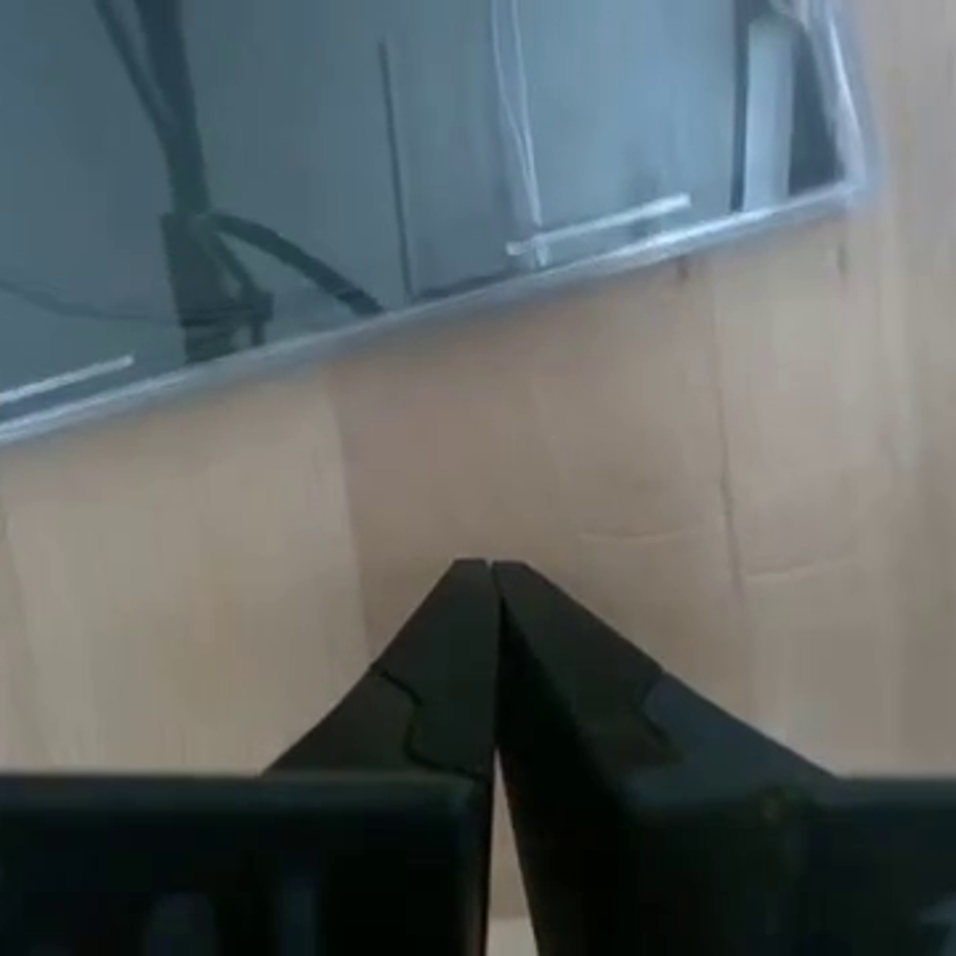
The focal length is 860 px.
- Which direction, left or right, aligns the end effector with the case at column 120, row 200?
- left
- In the wrist camera image, does the gripper need to move up or down to point straight at the case at column 120, row 200?
- up
